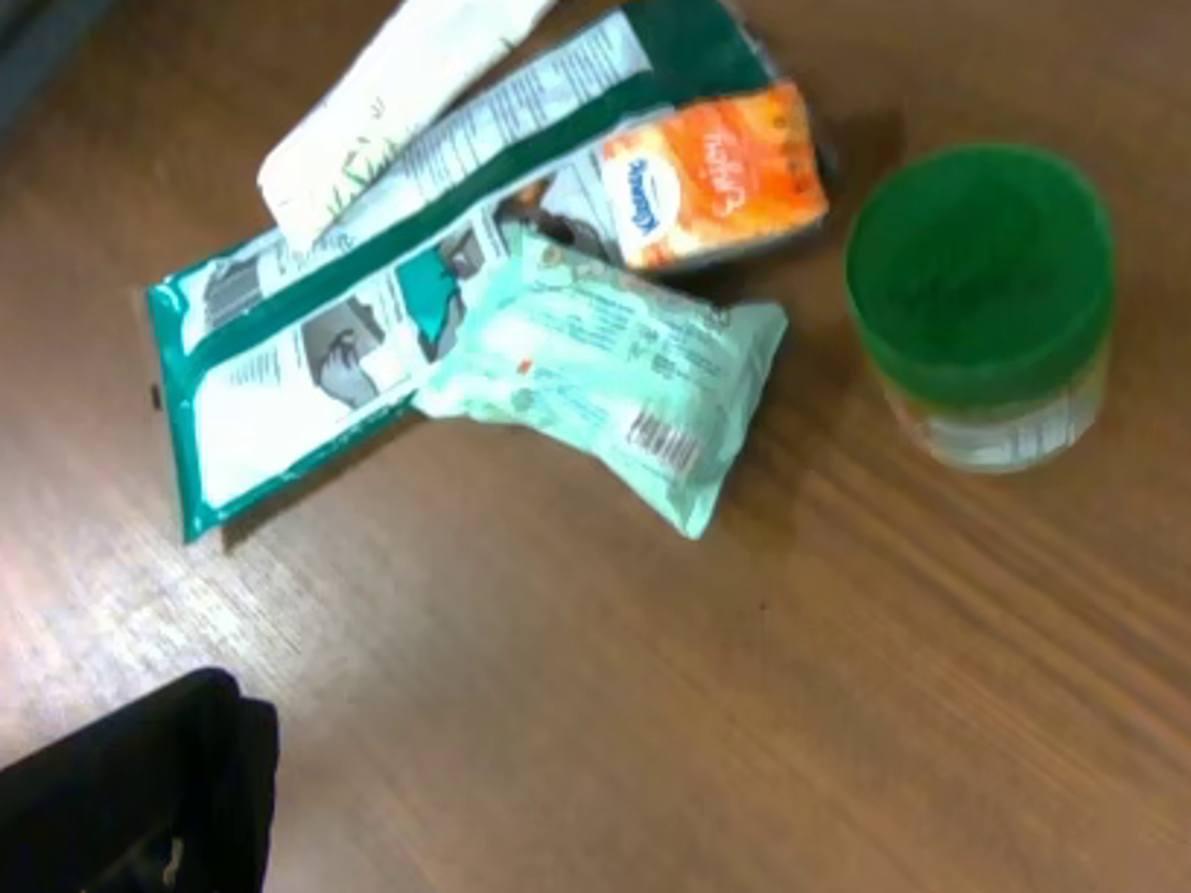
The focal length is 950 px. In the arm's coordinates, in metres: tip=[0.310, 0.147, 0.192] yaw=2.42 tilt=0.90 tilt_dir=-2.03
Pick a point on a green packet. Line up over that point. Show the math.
Green packet: at (302, 339)
Where the gripper would land: (932, 791)
Error right in the image ≈ -0.243 m
Error up in the image ≈ 0.175 m
Image right, in the arm's axes = (cos(yaw), sin(yaw)) = (cos(2.42), sin(2.42)) = (-0.751, 0.661)
Image up, in the arm's axes = (-sin(yaw), cos(yaw)) = (-0.661, -0.751)
Move = error right × image right + error up × image up = -0.243 × (-0.751, 0.661) + 0.175 × (-0.661, -0.751) = (0.067, -0.292) m
New position = tip + move = (0.310, 0.147) + (0.067, -0.292) = (0.377, -0.145) m
Distance to move = √(0.067² + (-0.292)²) = 0.300 m
Lined up to begin with (within 0.02 m)? 0.300 ≥ 0.02, so no
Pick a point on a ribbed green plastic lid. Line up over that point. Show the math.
Ribbed green plastic lid: at (976, 261)
Where the gripper would land: (932, 791)
Error right in the image ≈ 0.030 m
Error up in the image ≈ 0.120 m
Image right, in the arm's axes = (cos(yaw), sin(yaw)) = (cos(2.42), sin(2.42)) = (-0.751, 0.661)
Image up, in the arm's axes = (-sin(yaw), cos(yaw)) = (-0.661, -0.751)
Move = error right × image right + error up × image up = 0.030 × (-0.751, 0.661) + 0.120 × (-0.661, -0.751) = (-0.102, -0.070) m
New position = tip + move = (0.310, 0.147) + (-0.102, -0.070) = (0.208, 0.077) m
Distance to move = √((-0.102)² + (-0.070)²) = 0.124 m
Lined up to begin with (within 0.02 m)? 0.124 ≥ 0.02, so no
